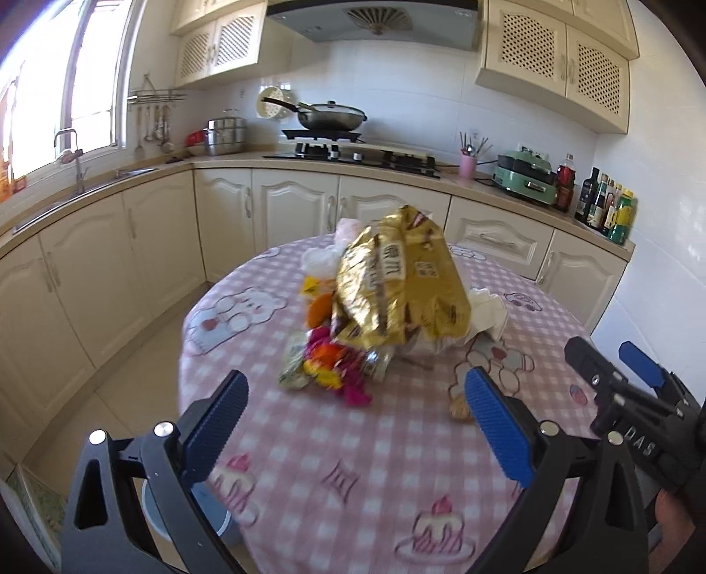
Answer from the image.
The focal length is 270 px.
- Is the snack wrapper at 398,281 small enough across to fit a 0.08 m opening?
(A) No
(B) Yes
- A
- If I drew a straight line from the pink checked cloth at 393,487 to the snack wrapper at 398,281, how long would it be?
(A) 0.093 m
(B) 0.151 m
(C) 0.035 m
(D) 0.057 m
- B
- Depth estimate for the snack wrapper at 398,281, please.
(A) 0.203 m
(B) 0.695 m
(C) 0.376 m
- A
